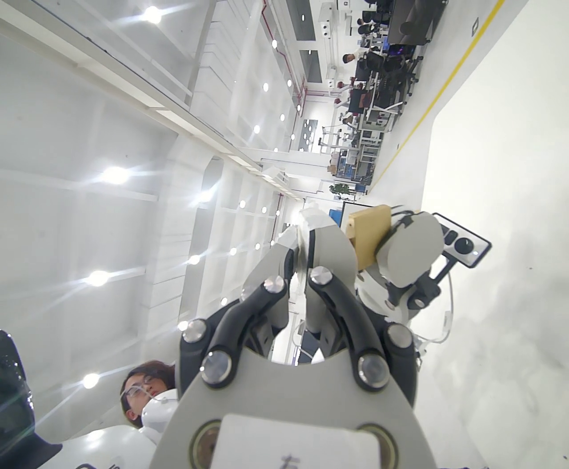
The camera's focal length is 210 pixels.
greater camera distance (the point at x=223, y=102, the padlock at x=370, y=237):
the point at x=223, y=102
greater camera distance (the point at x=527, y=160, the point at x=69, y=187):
the point at x=69, y=187
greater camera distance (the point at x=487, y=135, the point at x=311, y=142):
the point at x=311, y=142
